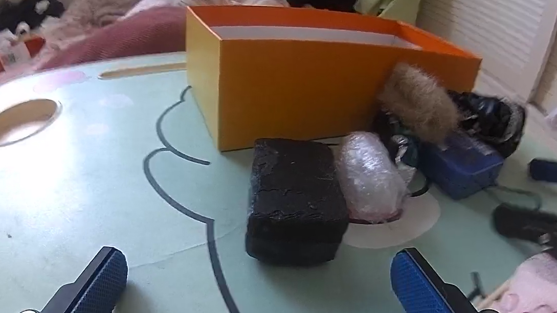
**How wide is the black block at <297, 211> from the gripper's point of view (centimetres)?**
3.5 cm

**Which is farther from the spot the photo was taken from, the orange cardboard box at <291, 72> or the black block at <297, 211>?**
the orange cardboard box

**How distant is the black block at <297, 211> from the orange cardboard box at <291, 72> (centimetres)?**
8.7 cm

